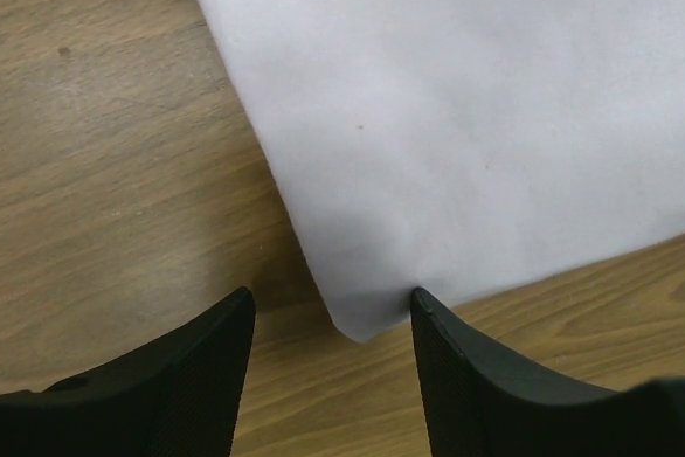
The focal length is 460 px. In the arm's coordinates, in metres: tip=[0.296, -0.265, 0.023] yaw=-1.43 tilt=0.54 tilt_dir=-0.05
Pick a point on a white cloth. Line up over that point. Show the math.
White cloth: at (482, 124)
Where the gripper would land: (328, 291)
Offset right in the picture ~ 0.048 m
Offset up in the picture ~ 0.054 m
Picture right, in the arm's axes = (cos(yaw), sin(yaw)) = (cos(-1.43), sin(-1.43)) = (0.140, -0.990)
Picture up, in the arm's axes = (-sin(yaw), cos(yaw)) = (0.990, 0.140)
Move = offset right * picture right + offset up * picture up = 0.048 * (0.140, -0.990) + 0.054 * (0.990, 0.140) = (0.060, -0.040) m
New position = tip + move = (0.296, -0.265) + (0.060, -0.040) = (0.356, -0.305) m
Length of the move = sqrt(0.060**2 + (-0.040)**2) = 0.072 m
Already lined up (within 0.02 m)? 0.072 >= 0.02, so no
